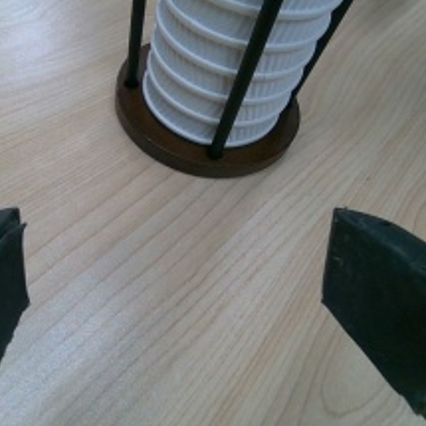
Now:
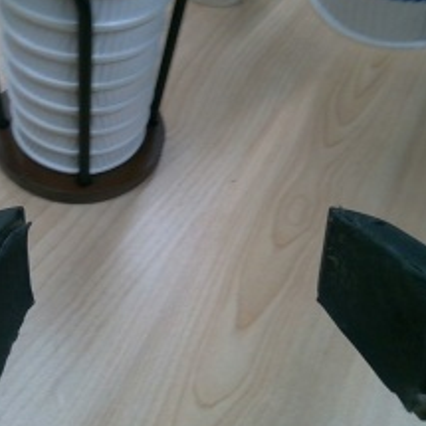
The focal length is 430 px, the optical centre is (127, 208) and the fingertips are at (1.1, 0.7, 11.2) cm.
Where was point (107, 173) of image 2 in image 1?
[240, 149]
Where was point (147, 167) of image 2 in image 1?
[278, 149]
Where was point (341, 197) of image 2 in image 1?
out of view
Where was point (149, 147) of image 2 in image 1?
[282, 129]
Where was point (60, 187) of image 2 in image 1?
[189, 156]
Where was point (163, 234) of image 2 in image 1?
[291, 222]
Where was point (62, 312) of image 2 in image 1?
[181, 286]
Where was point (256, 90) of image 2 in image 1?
[394, 87]
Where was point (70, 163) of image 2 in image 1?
[203, 132]
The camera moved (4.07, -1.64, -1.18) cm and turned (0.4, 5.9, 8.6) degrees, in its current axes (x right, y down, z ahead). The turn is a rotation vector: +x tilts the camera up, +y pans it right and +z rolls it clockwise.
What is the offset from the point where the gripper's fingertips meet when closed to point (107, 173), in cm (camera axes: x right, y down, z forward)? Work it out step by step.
Match in image 1: (240, 149)
Lens distortion: small
Without the rotation = (240, 149) rotated by (-0.4, -5.9, -8.6) degrees = (184, 141)
Disparity in x = 184 - 107 = 77 px
Pixels from centre = 184 - 127 = 57 px
Depth = (focal length * move right - pixels from centre * move ahead) / disparity = (430 * 4.07 - 57 * (-1.18)) / 77 = (1750.1 - (-67.26)) / 77 = 1817.36 / 77 = 23.6 cm
Right of the camera = (x - centre x) * depth / focal length = (107 - 127) * 23.6 / 430 = -1.1 cm
Down from the camera = (y - centre y) * depth / focal length = (173 - 208) * 23.6 / 430 = -1.9 cm
From the fingertips = (right, down, depth) - fingertips = (-1.1, -1.9, 23.6) - (1.1, 0.7, 11.2) = (-2.2, -2.6, 12.4) cm
Would closing now pinch that exact spot? no
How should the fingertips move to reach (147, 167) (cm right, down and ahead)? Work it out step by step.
Match in image 1: (278, 149)
Lens distortion: small
Without the rotation = (278, 149) rotated by (-0.4, -5.9, -8.6) degrees = (220, 136)
Disparity in x = 220 - 147 = 73 px
Pixels from centre = 220 - 127 = 93 px
Depth = (focal length * move right - pixels from centre * move ahead) / disparity = (430 * 4.07 - 93 * (-1.18)) / 73 = (1750.1 - (-109.74)) / 73 = 1859.84 / 73 = 25.5 cm
Right of the camera = (x - centre x) * depth / focal length = (147 - 127) * 25.5 / 430 = 1.2 cm
Down from the camera = (y - centre y) * depth / focal length = (167 - 208) * 25.5 / 430 = -2.4 cm
From the fingertips = (right, down, depth) - fingertips = (1.2, -2.4, 25.5) - (1.1, 0.7, 11.2) = (0.1, -3.1, 14.3) cm
Would closing now pinch that exact spot? no
